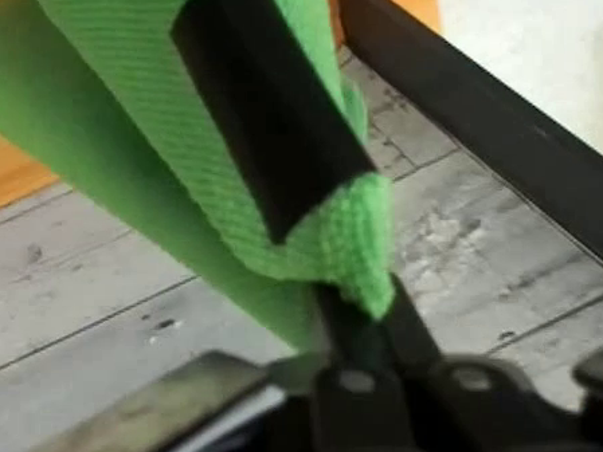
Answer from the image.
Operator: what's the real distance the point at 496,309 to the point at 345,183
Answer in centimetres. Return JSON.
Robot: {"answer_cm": 24.7}
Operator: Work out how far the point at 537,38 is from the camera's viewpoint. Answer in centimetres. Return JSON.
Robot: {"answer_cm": 134.1}
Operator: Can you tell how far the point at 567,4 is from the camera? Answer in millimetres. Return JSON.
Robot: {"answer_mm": 1329}
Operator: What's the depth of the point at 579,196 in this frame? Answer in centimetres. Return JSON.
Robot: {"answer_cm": 39.6}
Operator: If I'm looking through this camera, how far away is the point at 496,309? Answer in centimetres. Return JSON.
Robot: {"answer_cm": 39.2}
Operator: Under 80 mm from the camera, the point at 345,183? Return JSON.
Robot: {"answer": false}
